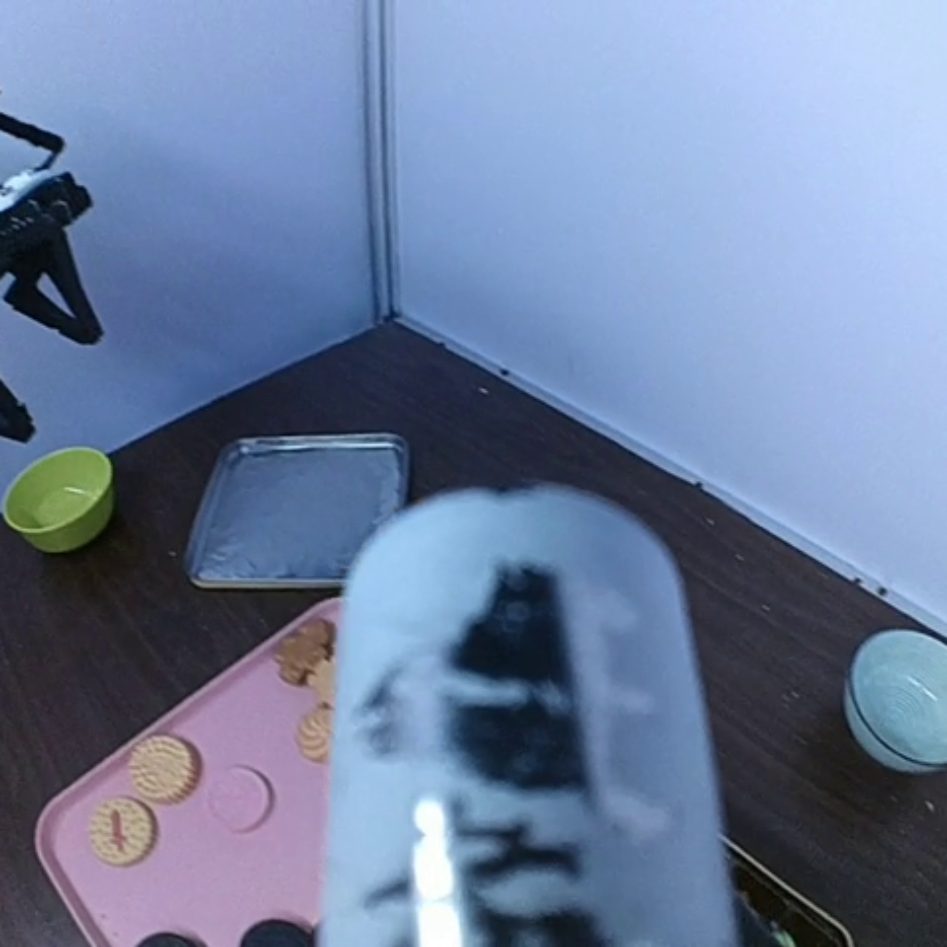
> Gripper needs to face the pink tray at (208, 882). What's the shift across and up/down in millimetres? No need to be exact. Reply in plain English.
In the plane normal to the approach direction, the tool must move to align with the pink tray by 193 mm left and 267 mm down.
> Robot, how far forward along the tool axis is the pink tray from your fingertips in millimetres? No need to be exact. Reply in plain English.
Looking down the gripper's axis, the fingertips are behind the pink tray by 128 mm.
